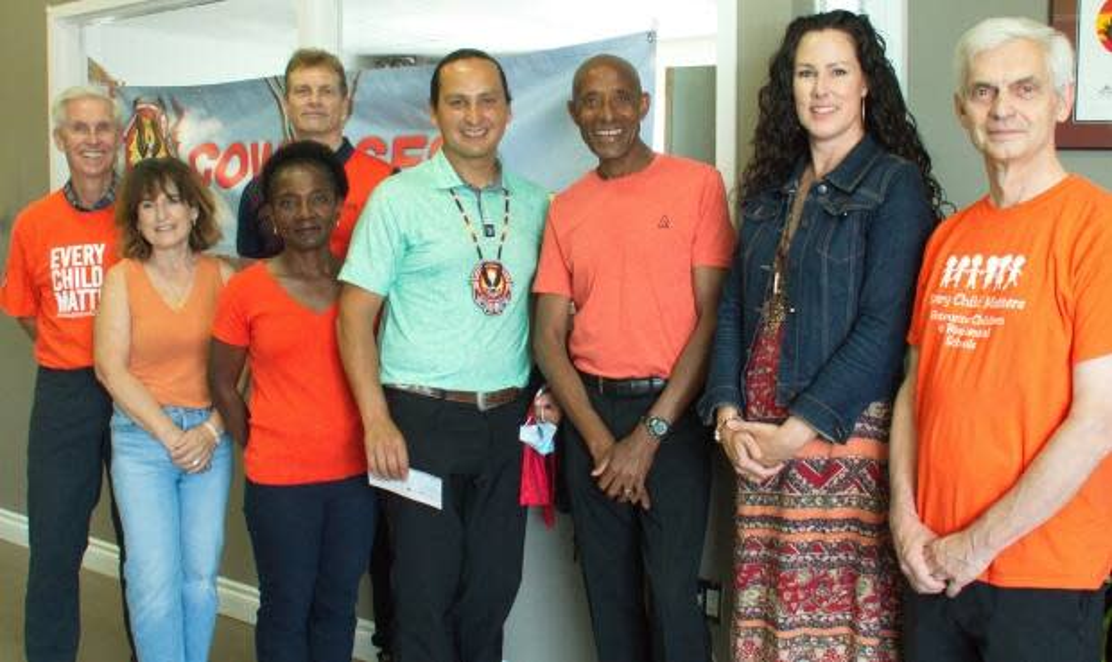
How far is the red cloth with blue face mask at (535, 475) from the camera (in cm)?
238.7
